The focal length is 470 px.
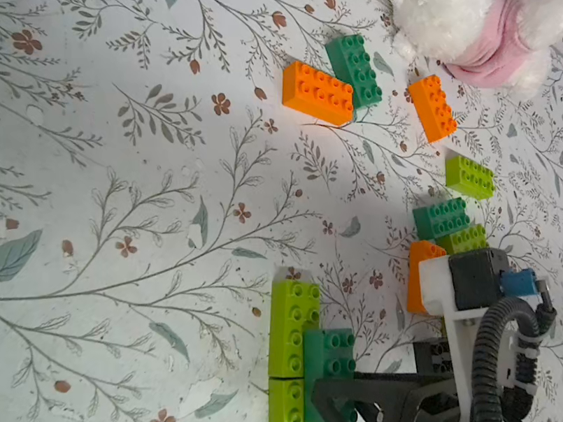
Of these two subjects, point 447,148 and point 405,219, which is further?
point 447,148

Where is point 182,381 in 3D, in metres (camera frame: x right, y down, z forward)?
(-0.061, 0.101, 0.308)

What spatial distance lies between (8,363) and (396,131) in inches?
14.40

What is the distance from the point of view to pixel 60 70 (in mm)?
304

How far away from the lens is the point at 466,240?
47.4cm

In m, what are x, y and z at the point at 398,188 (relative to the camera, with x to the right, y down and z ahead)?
(0.117, -0.021, 0.457)

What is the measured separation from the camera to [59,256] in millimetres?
284

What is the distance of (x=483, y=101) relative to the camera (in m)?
0.584

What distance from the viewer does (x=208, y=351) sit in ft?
1.050

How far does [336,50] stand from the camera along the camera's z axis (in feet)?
1.409

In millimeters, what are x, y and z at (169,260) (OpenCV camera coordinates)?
(-71, 30, 318)

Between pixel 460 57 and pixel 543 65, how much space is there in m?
0.105

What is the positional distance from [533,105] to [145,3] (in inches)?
22.32

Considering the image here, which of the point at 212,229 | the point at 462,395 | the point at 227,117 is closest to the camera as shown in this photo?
the point at 462,395

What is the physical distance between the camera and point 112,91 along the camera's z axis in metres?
0.319

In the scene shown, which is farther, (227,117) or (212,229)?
(227,117)

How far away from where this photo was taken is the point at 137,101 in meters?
0.327

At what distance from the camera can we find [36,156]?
0.945ft

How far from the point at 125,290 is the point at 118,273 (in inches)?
0.43

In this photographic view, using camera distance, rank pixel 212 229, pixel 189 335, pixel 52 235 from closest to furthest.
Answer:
1. pixel 52 235
2. pixel 189 335
3. pixel 212 229

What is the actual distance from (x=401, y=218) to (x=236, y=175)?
0.588 ft

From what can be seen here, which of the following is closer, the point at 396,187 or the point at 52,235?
the point at 52,235

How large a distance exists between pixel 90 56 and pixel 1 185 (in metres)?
0.094
